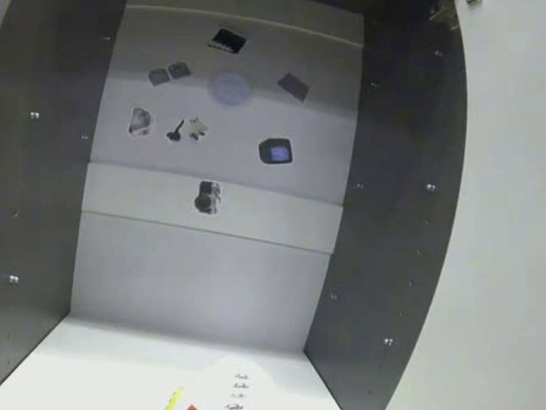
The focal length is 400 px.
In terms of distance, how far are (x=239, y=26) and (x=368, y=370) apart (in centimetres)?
51.5

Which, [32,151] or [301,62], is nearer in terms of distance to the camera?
[32,151]

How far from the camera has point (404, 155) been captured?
15.18 inches

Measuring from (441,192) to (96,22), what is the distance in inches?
15.59

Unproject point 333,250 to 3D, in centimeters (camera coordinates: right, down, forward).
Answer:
(8.2, 6.7, 53.4)

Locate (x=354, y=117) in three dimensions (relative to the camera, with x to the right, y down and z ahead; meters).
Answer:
(0.118, -0.143, 0.549)

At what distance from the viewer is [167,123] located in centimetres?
50.0

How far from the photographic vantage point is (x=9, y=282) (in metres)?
0.270

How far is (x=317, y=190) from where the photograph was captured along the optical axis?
537 millimetres

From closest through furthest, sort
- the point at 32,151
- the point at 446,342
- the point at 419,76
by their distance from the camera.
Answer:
the point at 446,342 → the point at 32,151 → the point at 419,76

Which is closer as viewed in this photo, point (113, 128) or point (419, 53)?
point (419, 53)

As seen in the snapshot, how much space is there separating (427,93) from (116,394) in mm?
430

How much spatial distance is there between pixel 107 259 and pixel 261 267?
203 mm

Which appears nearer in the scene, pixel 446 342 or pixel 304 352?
pixel 446 342

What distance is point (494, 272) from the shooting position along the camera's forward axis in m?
0.207

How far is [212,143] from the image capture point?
1.678 feet

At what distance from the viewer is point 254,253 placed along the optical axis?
0.519 metres

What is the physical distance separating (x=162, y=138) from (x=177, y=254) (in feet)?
0.572

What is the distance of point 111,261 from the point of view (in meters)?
0.482

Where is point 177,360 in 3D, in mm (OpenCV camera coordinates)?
(-102, 197, 401)

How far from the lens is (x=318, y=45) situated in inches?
21.52

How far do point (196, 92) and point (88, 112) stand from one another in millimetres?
146

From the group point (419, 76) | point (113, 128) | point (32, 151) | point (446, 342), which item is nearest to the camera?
point (446, 342)
